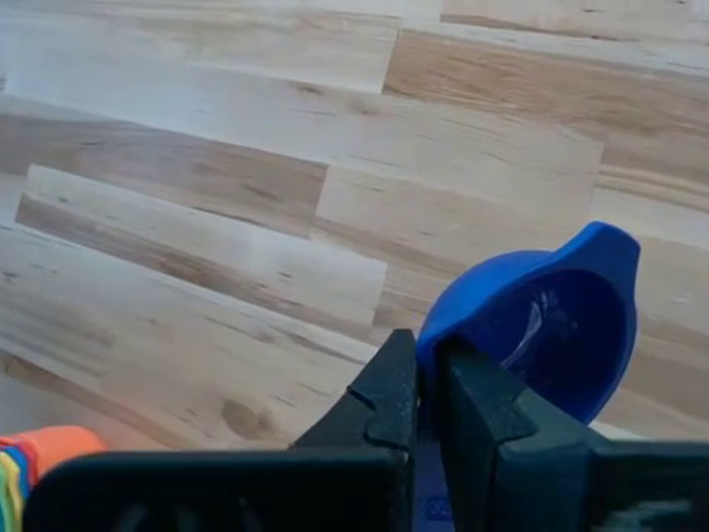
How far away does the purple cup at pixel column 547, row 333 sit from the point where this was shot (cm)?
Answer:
about 12.2 centimetres
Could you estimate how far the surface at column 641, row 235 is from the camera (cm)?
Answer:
about 21.2 centimetres
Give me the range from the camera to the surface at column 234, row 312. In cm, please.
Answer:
about 28.4 centimetres
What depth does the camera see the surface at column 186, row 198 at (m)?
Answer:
about 0.303 metres
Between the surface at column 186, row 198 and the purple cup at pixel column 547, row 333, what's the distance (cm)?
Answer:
about 24.4 centimetres
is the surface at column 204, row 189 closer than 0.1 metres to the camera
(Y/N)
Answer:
N
